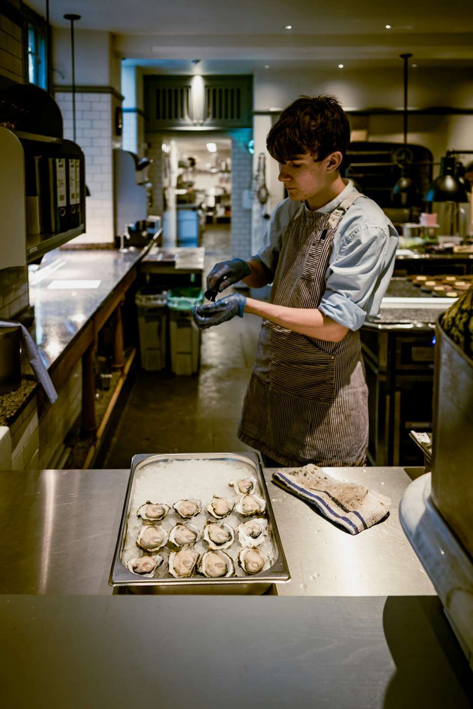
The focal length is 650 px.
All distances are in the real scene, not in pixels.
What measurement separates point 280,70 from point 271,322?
8.21 metres

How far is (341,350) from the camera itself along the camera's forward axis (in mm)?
2215

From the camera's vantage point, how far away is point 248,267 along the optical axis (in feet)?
7.99

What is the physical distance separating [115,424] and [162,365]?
1701 millimetres

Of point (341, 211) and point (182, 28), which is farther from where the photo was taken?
point (182, 28)

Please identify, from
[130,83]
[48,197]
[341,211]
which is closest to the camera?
[341,211]

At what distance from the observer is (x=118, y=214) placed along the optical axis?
291 inches

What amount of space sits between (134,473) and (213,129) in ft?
30.7

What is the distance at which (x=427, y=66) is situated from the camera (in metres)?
9.40

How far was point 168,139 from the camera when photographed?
37.0 feet

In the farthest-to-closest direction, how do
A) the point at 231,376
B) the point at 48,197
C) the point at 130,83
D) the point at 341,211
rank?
the point at 130,83 → the point at 231,376 → the point at 48,197 → the point at 341,211

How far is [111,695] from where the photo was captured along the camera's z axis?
2.36 feet

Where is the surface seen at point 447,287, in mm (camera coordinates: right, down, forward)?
(1573, -499, 4844)

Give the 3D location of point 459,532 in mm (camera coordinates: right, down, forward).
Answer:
(238, 191, 696)

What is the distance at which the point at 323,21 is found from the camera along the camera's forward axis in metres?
6.47

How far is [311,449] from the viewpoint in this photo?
225 cm

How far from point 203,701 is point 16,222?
2.04 meters

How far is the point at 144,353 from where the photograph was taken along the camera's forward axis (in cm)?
646

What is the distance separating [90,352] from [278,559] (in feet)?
10.1

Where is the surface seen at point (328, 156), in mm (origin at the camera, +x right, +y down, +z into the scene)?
(284, -612, 2006)

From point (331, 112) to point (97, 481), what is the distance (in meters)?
1.27

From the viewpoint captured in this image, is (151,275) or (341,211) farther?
(151,275)

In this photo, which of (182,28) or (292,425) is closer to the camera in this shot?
(292,425)
